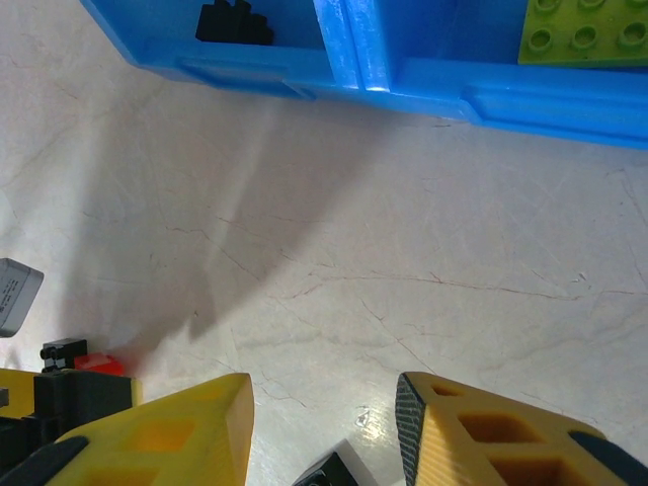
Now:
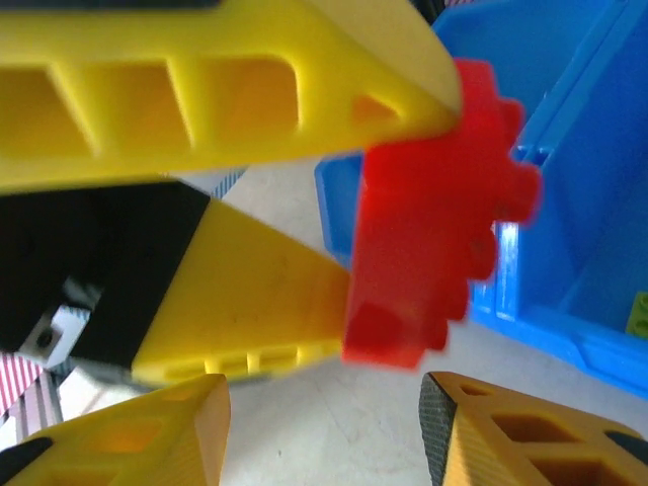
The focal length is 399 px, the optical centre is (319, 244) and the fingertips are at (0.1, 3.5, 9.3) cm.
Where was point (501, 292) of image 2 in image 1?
[365, 58]
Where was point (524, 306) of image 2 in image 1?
[398, 67]
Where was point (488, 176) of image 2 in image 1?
out of view
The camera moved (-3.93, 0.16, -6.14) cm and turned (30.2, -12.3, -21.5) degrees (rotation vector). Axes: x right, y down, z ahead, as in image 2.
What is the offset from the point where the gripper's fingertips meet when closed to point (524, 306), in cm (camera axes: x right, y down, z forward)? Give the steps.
Same point in image 1: (398, 67)
Lens distortion: small
Without the rotation = (398, 67) rotated by (-30.2, 12.3, 21.5) degrees = (506, 337)
Parallax in y = 337 − 306 = 31 px
Pixels from centre = 337 − 244 = 93 px
Depth = (focal length × move down − pixels from centre × move ahead) ÷ parallax = (399 × 0.16 − 93 × (-6.14)) ÷ 31 = (63.84 − (-571.02)) ÷ 31 = 634.86 ÷ 31 = 20.5 cm
Right of the camera ≈ 10.7 cm
Down from the camera ≈ 3.2 cm
Offset = (right, down, depth) − fingertips = (10.7, 3.2, 20.5) − (0.1, 3.5, 9.3) = (10.6, -0.3, 11.2) cm
Would closing now pinch that exact spot? no
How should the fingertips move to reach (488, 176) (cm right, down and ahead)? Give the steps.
Same point in image 1: out of view, so can't triangulate
Depth ≈ 5.4 cm
Right of the camera = (x − centre x) × depth ÷ focal length = (488 − 319) × 5.4 ÷ 399 = 2.3 cm
Down from the camera = (y − centre y) × depth ÷ focal length = (176 − 244) × 5.4 ÷ 399 = -0.9 cm
Offset = (right, down, depth) − fingertips = (2.3, -0.9, 5.4) − (0.1, 3.5, 9.3) = (2.2, -4.4, -3.9) cm
Would closing now pinch that exact spot? no
